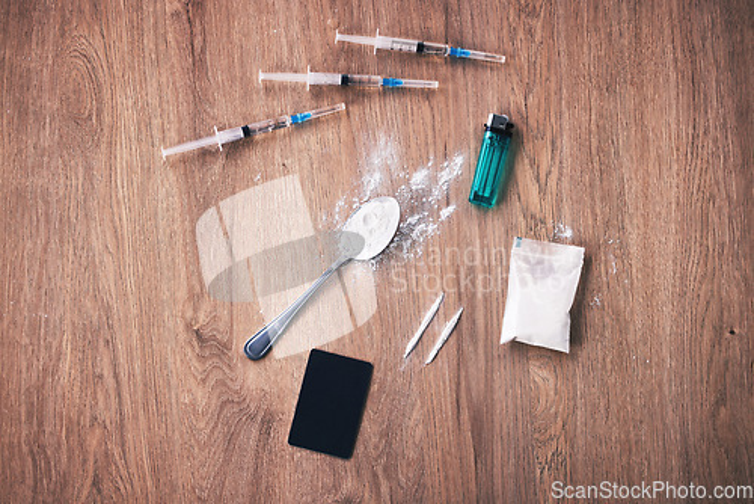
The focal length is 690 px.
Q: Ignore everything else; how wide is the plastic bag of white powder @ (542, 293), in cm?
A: 5.6 centimeters
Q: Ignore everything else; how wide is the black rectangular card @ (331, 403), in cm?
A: 5.7 centimeters
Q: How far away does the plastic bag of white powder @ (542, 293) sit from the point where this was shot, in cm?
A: 61.1 centimeters
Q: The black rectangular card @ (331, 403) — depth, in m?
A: 0.603 meters
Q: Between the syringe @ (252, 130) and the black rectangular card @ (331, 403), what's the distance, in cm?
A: 24.9 centimeters
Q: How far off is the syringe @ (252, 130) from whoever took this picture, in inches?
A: 24.1 inches
